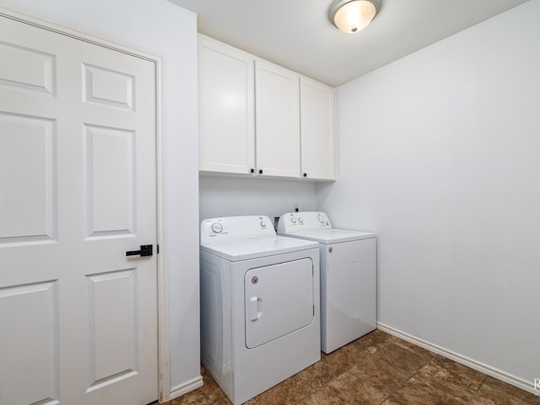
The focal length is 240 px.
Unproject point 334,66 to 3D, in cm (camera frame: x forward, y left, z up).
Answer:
(231, -61, 129)

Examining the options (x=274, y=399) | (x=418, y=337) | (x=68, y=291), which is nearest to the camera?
(x=68, y=291)

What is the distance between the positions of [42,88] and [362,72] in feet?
8.11

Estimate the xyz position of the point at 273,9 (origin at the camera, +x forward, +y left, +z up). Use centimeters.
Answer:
(161, -3, 128)

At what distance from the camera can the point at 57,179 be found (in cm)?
124

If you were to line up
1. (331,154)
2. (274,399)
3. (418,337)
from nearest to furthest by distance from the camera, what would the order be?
(274,399), (418,337), (331,154)

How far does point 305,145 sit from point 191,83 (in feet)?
4.02

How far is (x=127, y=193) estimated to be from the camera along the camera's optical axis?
55.7 inches

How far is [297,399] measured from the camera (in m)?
1.49

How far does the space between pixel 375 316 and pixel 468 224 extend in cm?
116

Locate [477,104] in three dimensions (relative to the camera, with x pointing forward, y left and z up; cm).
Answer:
(173, -149, 70)

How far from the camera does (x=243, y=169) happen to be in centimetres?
204

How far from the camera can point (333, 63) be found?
224cm

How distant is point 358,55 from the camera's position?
212 centimetres

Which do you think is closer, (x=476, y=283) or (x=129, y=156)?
(x=129, y=156)

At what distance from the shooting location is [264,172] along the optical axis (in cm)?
217

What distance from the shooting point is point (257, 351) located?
5.02ft

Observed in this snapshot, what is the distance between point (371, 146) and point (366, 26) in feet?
3.41

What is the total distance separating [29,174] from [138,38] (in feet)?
3.13

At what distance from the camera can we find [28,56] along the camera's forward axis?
118cm

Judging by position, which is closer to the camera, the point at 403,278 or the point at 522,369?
the point at 522,369

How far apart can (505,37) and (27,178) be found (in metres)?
2.94

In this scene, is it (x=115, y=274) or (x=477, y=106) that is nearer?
(x=115, y=274)
